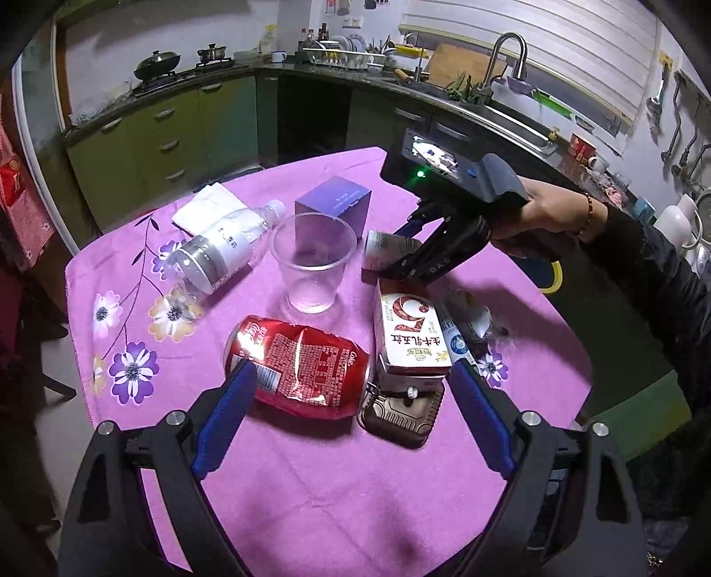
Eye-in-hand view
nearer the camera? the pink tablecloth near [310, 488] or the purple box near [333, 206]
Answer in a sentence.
Measured from the camera, the closer of the pink tablecloth near [310, 488] and the purple box near [333, 206] is the pink tablecloth.
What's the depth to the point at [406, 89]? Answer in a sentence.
From the viewpoint of this photo, the point at [406, 89] is 822 millimeters away.
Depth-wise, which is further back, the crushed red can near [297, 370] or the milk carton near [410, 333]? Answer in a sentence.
Between the crushed red can near [297, 370] and the milk carton near [410, 333], the greater distance from the camera belongs to the milk carton.
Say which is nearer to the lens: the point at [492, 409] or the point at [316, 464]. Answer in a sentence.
Between the point at [492, 409] and the point at [316, 464], the lens is nearest to the point at [492, 409].
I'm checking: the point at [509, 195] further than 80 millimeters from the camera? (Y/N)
Y
